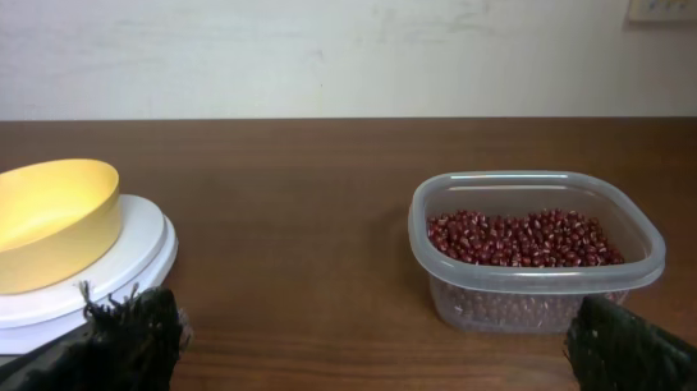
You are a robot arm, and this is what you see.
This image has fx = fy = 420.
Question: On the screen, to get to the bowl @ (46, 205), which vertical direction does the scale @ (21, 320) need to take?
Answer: Up

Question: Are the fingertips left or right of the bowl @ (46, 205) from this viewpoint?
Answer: Right

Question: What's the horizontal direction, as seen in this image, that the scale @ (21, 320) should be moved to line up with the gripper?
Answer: Right

